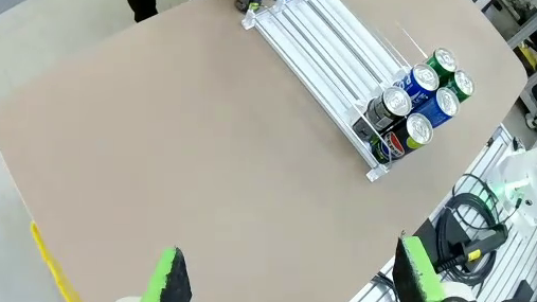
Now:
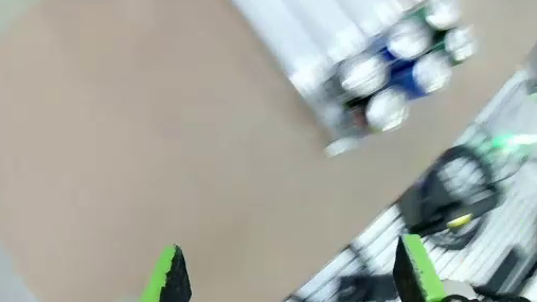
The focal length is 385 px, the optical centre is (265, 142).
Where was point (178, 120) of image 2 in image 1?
[239, 146]
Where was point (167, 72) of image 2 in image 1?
[230, 106]
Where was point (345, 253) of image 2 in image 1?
[376, 289]
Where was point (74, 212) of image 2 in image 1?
[137, 223]
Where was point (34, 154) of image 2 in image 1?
[100, 165]
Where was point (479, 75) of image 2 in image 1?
[475, 123]
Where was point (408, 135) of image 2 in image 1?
[426, 168]
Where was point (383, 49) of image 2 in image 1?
[408, 86]
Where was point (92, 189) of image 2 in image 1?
[157, 201]
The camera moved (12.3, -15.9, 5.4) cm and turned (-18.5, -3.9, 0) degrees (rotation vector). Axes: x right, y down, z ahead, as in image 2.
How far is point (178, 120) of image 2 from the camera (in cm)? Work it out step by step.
In image 1: (239, 146)
Lens distortion: small
Corrected for the turn = (239, 146) rotated by (18.5, 3.9, 0) degrees = (265, 18)
Shift in y = 18 - 120 = -102 px
Pixels from centre = 18 - 142 = -124 px
Depth = (focal length × move down - pixels from centre × move ahead) / shift = (385 × (-15.9) - (-124) × 5.4) / (-102) = (-6121.5 - (-669.6)) / (-102) = -5451.9 / (-102) = 53.4 cm
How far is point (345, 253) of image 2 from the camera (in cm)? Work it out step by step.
In image 1: (376, 289)
Lens distortion: too large to triangulate
Depth by eye ≈ 72.1 cm
